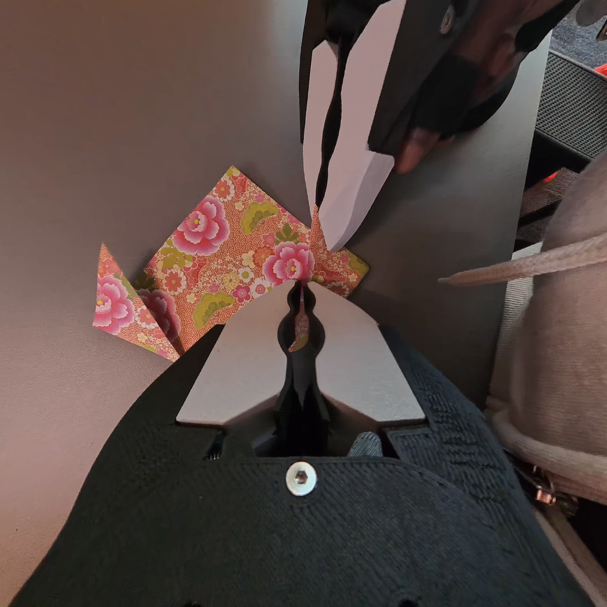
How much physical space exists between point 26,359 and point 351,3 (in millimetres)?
214

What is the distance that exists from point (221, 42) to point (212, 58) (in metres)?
0.013

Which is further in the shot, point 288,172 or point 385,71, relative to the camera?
point 288,172

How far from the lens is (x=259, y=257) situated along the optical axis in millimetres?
144

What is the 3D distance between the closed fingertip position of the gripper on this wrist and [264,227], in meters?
0.040

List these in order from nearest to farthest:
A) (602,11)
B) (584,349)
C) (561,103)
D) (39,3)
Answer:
1. (584,349)
2. (602,11)
3. (39,3)
4. (561,103)

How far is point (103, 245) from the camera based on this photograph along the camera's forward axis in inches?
4.79

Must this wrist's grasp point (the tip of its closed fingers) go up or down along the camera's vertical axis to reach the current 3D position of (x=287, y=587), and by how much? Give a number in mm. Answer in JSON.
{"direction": "down", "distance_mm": 52}

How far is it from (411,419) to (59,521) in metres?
0.165

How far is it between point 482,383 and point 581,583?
9.2 cm

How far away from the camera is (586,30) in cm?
115.1

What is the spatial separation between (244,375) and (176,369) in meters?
0.021

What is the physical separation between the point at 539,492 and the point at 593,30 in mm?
2094

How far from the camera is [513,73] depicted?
0.165m

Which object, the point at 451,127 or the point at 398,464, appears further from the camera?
the point at 451,127

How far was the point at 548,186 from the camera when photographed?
106.2cm

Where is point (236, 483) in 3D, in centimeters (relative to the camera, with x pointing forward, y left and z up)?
(4.9, 1.3, -3.4)

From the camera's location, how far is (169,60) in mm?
151

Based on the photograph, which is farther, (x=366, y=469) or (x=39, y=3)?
(x=39, y=3)

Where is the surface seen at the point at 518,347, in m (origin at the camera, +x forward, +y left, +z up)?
(0.093, -0.078, -0.016)

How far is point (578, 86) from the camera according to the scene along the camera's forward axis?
0.241 metres

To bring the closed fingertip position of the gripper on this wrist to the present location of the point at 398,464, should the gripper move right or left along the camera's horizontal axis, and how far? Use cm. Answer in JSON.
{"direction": "right", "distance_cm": 2.0}

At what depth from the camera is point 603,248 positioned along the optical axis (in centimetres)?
6.6

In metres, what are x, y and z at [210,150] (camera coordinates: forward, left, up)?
(0.148, 0.054, 0.089)

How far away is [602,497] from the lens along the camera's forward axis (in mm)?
70

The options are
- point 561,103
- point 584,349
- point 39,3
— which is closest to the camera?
point 584,349

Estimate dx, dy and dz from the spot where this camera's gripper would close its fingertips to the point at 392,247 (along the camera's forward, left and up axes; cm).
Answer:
(1.4, -5.6, 2.5)
